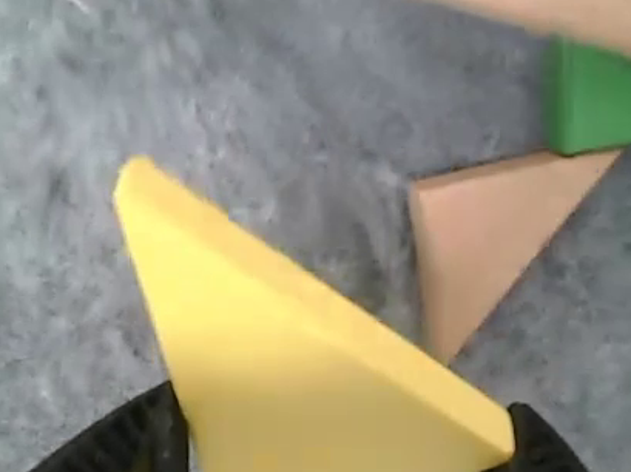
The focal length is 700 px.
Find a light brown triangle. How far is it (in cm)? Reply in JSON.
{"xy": [483, 219], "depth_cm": 12.0}
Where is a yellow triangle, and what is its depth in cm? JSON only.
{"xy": [323, 420], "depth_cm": 11.1}
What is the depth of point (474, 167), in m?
0.12
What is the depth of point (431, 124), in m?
0.12
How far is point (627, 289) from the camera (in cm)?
13.1
